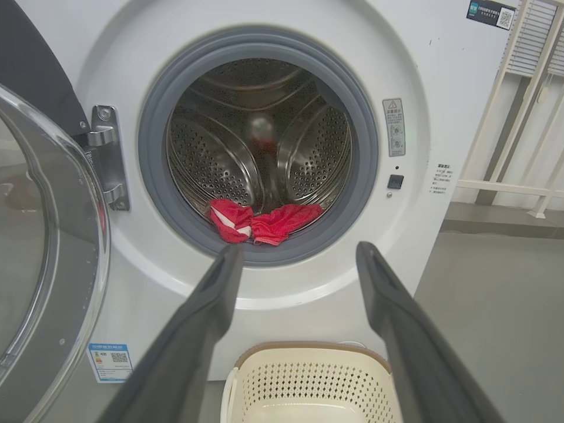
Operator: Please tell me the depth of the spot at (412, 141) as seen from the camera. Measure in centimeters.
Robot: approximately 39.9 centimeters
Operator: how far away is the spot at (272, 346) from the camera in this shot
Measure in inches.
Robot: approximately 21.1 inches
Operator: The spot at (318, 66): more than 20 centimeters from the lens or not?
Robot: yes
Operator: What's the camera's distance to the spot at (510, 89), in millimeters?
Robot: approximately 1197 millimeters
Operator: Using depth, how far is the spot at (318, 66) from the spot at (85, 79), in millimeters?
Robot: approximately 266 millimeters
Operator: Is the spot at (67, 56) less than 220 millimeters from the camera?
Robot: no
